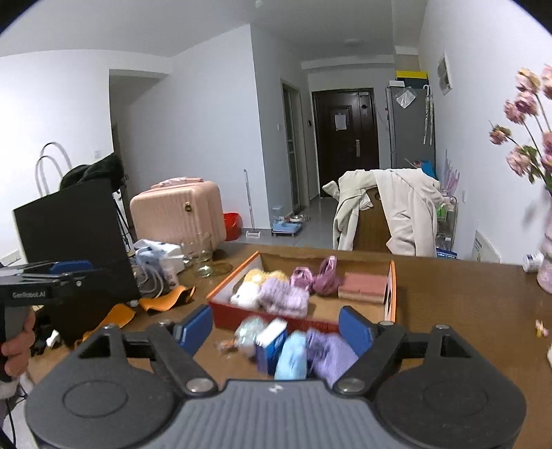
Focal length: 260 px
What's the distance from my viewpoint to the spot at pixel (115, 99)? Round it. 3.30 m.
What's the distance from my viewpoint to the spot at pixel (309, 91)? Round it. 4.20 m.
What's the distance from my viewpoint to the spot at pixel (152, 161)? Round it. 3.47 m.
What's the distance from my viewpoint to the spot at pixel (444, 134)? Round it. 1.93 m.
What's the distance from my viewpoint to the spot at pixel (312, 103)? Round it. 4.30 m.
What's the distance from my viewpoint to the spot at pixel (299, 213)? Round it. 3.95 m.
